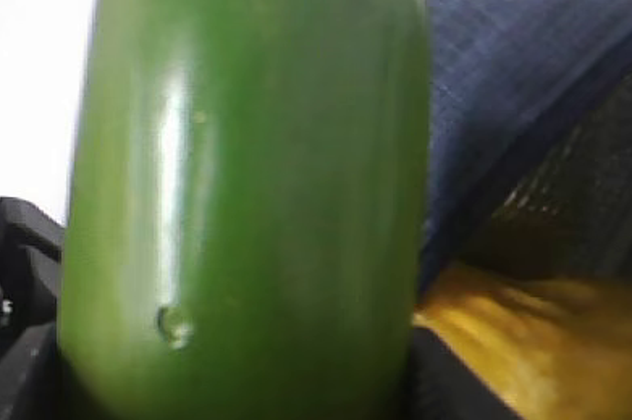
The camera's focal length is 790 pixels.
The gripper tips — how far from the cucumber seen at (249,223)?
roughly 0.044m
